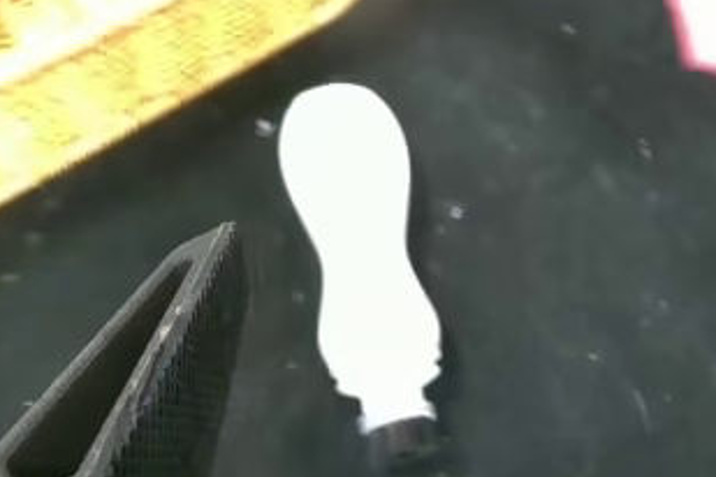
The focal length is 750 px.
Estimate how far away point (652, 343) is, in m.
0.319
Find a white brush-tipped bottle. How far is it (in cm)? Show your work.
Location: (346, 153)
Edges: (328, 84), (409, 457)
Span in pixels = √((409 - 328)² + (457 - 84)²) = 382 px
True span ≈ 14.9 cm
Distance = focal length · true span / span in pixels = 750 · 14.9 / 382 = 29.3 cm
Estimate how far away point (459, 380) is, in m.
0.298
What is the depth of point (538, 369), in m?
0.306
